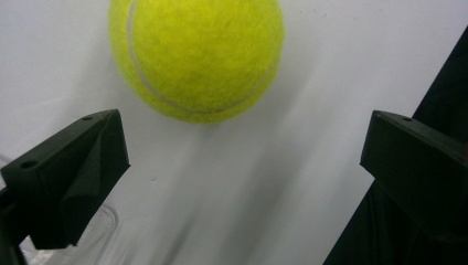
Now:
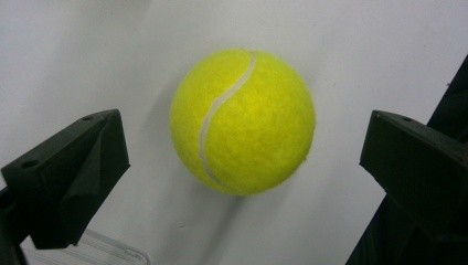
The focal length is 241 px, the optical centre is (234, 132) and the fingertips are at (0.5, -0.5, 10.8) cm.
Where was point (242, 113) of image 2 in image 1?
[172, 7]
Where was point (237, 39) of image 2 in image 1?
out of view
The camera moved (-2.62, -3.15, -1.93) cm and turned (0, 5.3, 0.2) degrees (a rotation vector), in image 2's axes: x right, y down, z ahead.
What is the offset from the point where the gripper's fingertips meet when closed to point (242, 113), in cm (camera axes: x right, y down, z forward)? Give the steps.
Match in image 1: (172, 7)
Lens distortion: small
With the camera's turn undone = (172, 7) rotated by (0, -5.3, -0.2) degrees = (147, 4)
Disparity in y = 4 − 113 = -109 px
Pixels from centre = 4 − 132 = -128 px
Depth = (focal length × move down − pixels from centre × move ahead) / disparity = (241 × (-3.15) − (-128) × (-1.93)) / (-109) = (-759.15 − 247.04) / (-109) = -1006.19 / (-109) = 9.2 cm
Right of the camera = (x − centre x) × depth / focal length = (242 − 234) × 9.2 / 241 = 0.3 cm
Down from the camera = (y − centre y) × depth / focal length = (113 − 132) × 9.2 / 241 = -0.7 cm
Offset = (right, down, depth) − fingertips = (0.3, -0.7, 9.2) − (0.5, -0.5, 10.8) = (-0.2, -0.2, -1.6) cm
If I closed now, would that point be between the fingertips? yes
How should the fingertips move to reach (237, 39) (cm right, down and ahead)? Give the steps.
Match in image 1: out of view, so can't triangulate
Estimated depth ≈ 14.3 cm
Right of the camera = (x − centre x) × depth / focal length = (237 − 234) × 14.3 / 241 = 0.2 cm
Down from the camera = (y − centre y) × depth / focal length = (39 − 132) × 14.3 / 241 = -5.5 cm
Offset = (right, down, depth) − fingertips = (0.2, -5.5, 14.3) − (0.5, -0.5, 10.8) = (-0.3, -5.0, 3.5) cm
If I closed now, would that point be between the fingertips? no
